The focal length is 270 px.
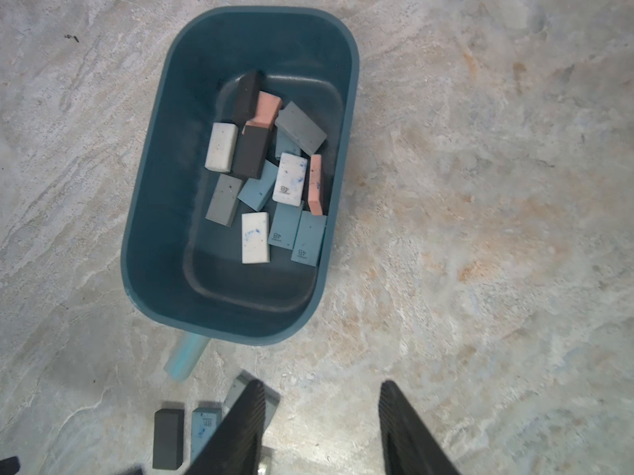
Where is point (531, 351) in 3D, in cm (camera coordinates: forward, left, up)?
(21.8, -17.5, -8.6)

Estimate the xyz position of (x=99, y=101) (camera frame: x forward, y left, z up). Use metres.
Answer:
(0.326, 0.252, 0.147)

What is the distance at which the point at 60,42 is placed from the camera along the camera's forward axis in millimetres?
349

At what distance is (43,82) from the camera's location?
345mm

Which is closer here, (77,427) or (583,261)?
(583,261)

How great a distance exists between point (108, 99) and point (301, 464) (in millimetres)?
412

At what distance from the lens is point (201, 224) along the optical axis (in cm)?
27.7

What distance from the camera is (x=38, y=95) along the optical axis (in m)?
0.345

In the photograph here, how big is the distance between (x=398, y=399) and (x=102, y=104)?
412 mm

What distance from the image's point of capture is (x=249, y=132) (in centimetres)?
26.0

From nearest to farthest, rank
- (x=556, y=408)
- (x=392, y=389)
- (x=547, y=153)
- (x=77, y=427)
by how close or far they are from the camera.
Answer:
(x=392, y=389) < (x=556, y=408) < (x=547, y=153) < (x=77, y=427)

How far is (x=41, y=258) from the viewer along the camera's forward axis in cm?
31.2

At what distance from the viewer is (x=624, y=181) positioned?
22.2cm

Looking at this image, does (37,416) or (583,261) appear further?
(37,416)

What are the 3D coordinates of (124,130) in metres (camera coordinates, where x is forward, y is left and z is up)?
(0.314, 0.215, 0.112)

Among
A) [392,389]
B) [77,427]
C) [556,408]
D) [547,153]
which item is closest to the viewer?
[392,389]

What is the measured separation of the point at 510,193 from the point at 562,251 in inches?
2.39

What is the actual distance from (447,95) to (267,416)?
12.50 inches

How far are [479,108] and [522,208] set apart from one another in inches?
3.70

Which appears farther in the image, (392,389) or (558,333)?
(558,333)

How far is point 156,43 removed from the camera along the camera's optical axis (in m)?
0.322

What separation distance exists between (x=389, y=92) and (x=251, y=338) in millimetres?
241

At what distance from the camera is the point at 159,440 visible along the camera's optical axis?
0.252 metres
